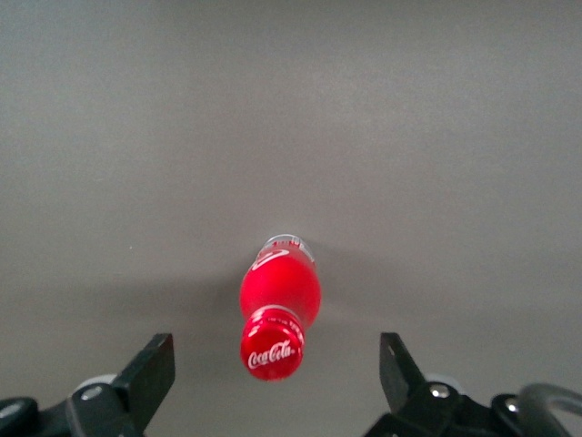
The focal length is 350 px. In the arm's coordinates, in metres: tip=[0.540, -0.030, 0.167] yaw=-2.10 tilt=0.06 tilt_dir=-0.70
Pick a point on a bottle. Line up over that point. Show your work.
Bottle: pixel (279, 289)
Spot straight below the gripper: (273, 339)
Gap right in the picture ~ 0.001 m
Gap up in the picture ~ 0.016 m
Picture right, in the arm's axes = (cos(yaw), sin(yaw)) = (cos(-2.10), sin(-2.10)) = (-0.505, -0.863)
Picture up, in the arm's axes = (-sin(yaw), cos(yaw)) = (0.863, -0.505)
Move = gap right * picture right + gap up * picture up = 0.001 * (-0.505, -0.863) + 0.016 * (0.863, -0.505) = (0.013, -0.009) m
New position = tip + move = (0.540, -0.030) + (0.013, -0.009) = (0.553, -0.039) m
Distance to move = sqrt(0.013**2 + (-0.009)**2) = 0.016 m
Already lined up (within 0.02 m)? 0.016 < 0.02, so yes
